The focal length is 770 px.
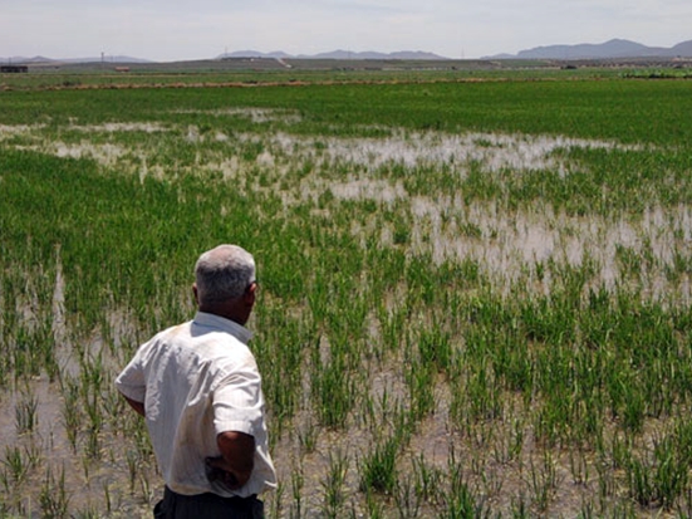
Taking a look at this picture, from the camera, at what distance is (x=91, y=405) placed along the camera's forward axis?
14.7ft

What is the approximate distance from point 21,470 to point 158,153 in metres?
13.3

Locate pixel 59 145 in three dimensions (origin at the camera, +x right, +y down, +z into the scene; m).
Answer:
(-6.77, -2.71, 18.59)

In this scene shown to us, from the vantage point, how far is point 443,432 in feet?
13.2

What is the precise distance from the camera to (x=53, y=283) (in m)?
6.87

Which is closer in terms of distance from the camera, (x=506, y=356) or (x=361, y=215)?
(x=506, y=356)

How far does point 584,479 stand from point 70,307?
14.2ft

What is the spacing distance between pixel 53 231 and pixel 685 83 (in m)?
50.1

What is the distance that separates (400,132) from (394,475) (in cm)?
1854

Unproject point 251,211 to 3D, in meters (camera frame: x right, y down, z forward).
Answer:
(-1.20, -0.61, 9.86)

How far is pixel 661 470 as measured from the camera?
3292 millimetres

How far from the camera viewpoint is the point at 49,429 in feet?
13.9

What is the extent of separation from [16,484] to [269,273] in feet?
11.4

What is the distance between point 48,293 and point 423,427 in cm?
387

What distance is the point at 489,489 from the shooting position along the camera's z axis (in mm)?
3438

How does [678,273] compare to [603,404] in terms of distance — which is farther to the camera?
[678,273]

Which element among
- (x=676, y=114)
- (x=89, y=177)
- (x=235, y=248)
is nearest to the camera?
(x=235, y=248)

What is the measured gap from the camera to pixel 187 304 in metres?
6.24

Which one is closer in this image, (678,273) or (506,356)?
(506,356)

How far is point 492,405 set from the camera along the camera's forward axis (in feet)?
13.8

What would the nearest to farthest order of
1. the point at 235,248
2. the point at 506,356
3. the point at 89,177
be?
the point at 235,248 < the point at 506,356 < the point at 89,177

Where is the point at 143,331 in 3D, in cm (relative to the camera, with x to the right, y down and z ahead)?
(-148, 53, 572)

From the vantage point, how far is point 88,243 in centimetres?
795
